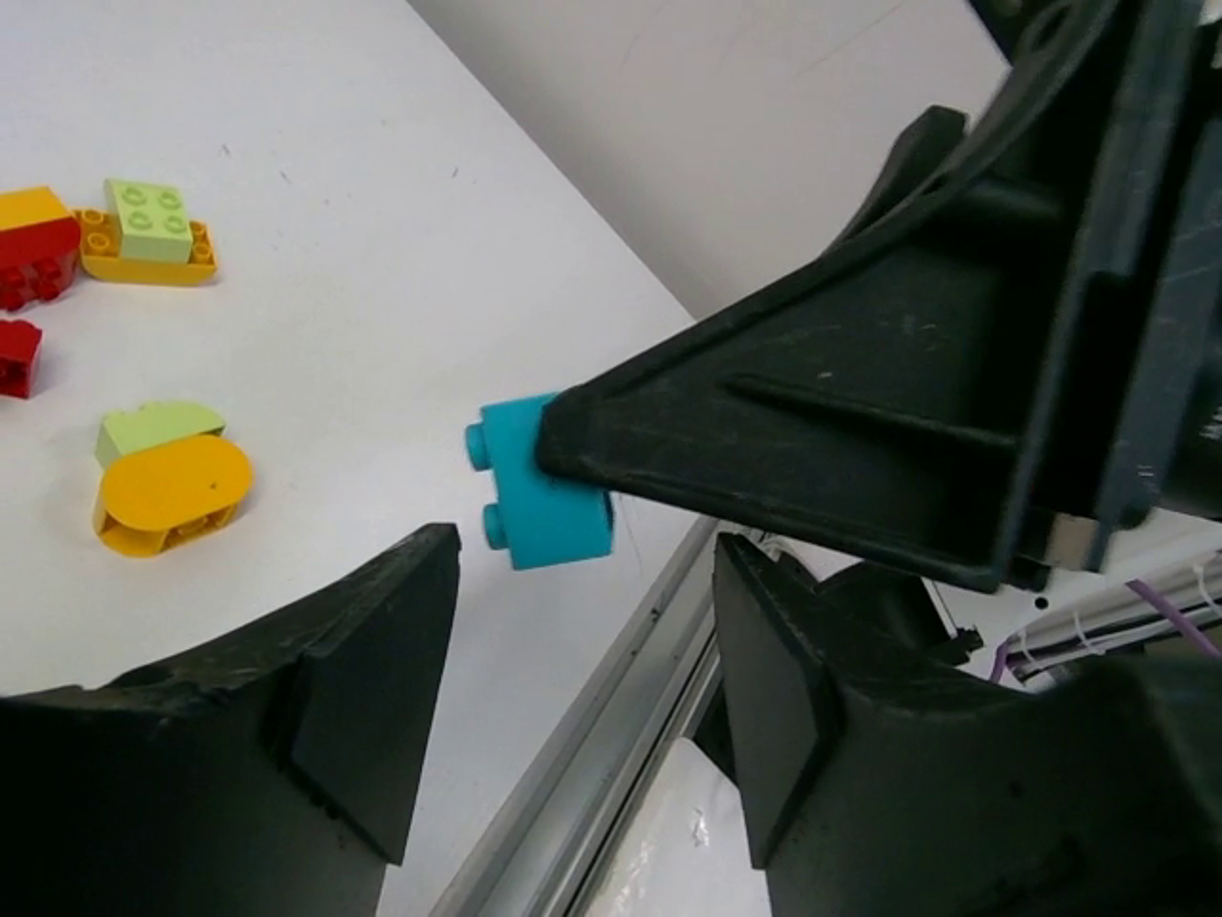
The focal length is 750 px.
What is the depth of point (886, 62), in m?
0.575
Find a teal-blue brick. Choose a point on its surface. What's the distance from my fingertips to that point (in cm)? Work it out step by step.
Where the fingertips would meet: at (580, 549), depth ≈ 14.9 cm
Teal-blue brick: at (545, 520), depth ≈ 14.0 cm
Ahead = object depth - fingertip depth = 14.0 - 14.9 = -0.9 cm
Right of the fingertips ≈ -0.6 cm
Down from the fingertips ≈ -0.6 cm
Total distance = sqrt(ahead^2 + right^2 + down^2) = sqrt((-0.9)^2 + (-0.6)^2 + (-0.6)^2) = 1.2 cm
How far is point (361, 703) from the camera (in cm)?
9.6
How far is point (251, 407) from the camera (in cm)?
40.4
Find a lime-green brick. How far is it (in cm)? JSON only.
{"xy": [155, 224], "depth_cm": 37.9}
